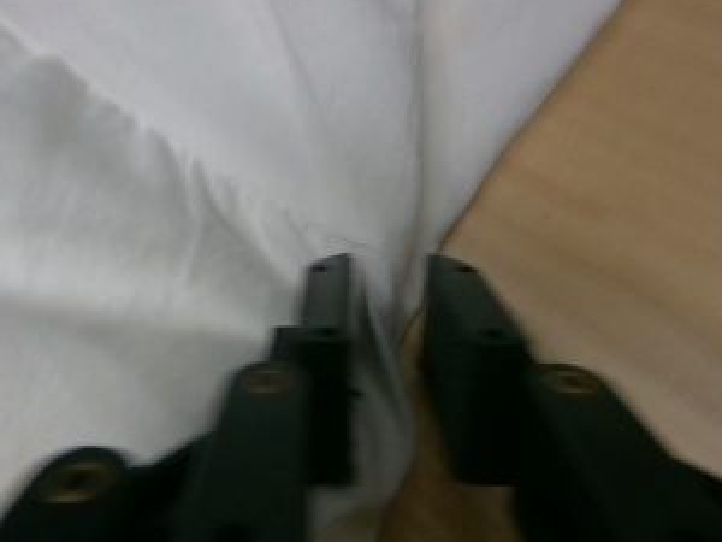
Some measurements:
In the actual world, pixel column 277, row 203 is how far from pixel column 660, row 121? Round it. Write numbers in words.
eleven centimetres

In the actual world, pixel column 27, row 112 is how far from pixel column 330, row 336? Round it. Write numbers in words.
fifteen centimetres

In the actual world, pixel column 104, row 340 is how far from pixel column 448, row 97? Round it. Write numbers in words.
eleven centimetres

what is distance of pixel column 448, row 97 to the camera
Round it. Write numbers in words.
fourteen centimetres

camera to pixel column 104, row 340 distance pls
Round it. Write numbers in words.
thirteen centimetres

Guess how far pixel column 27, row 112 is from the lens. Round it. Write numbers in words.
seventeen centimetres

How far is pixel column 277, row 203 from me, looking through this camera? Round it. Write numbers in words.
fourteen centimetres

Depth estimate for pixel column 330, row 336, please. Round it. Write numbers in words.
eight centimetres

